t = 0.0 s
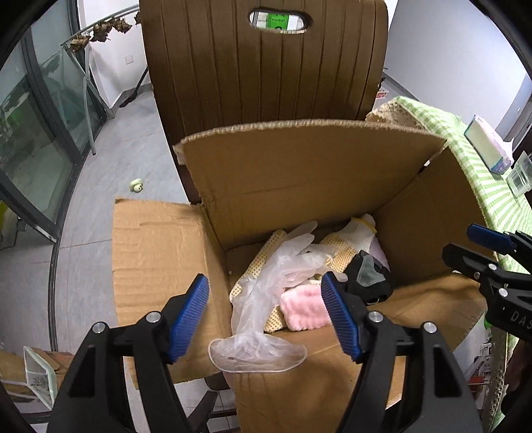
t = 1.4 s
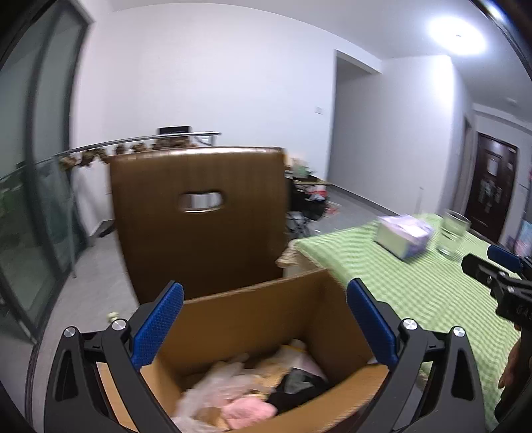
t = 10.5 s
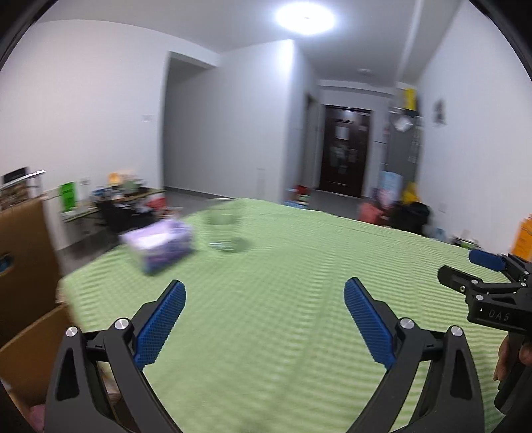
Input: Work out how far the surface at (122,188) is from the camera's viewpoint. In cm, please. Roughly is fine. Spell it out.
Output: One hundred seventy-nine centimetres.
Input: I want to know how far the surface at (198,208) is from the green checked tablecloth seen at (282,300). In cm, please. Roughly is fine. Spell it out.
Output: Two hundred ninety-nine centimetres.
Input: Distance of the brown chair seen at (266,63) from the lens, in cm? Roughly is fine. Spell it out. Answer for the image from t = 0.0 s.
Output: Twenty-four centimetres.
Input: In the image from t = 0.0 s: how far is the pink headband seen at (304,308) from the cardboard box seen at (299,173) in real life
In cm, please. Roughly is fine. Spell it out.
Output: Eighteen centimetres.
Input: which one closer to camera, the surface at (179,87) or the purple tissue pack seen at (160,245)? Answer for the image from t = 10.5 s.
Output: The purple tissue pack seen at (160,245).
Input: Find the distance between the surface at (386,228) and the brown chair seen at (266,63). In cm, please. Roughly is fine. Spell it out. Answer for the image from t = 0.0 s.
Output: Thirty-five centimetres.
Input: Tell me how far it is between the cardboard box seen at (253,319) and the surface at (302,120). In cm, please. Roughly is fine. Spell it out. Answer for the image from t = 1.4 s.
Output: Two hundred sixty-one centimetres.
